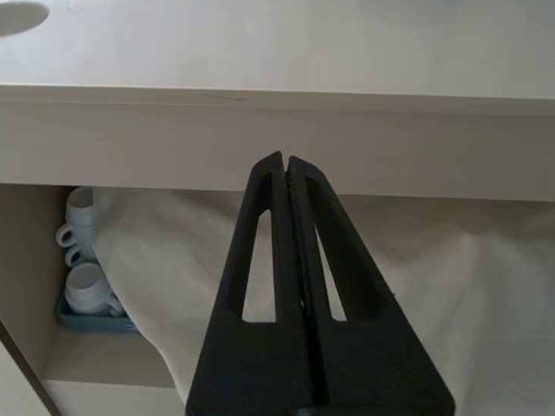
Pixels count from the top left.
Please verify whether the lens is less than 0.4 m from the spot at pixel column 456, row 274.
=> no
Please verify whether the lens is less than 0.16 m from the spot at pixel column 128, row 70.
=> no
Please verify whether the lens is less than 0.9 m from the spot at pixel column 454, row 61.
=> yes
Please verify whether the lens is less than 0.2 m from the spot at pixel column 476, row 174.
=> no
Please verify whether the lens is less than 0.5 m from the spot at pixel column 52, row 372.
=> no
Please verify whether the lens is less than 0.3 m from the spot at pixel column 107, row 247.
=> no
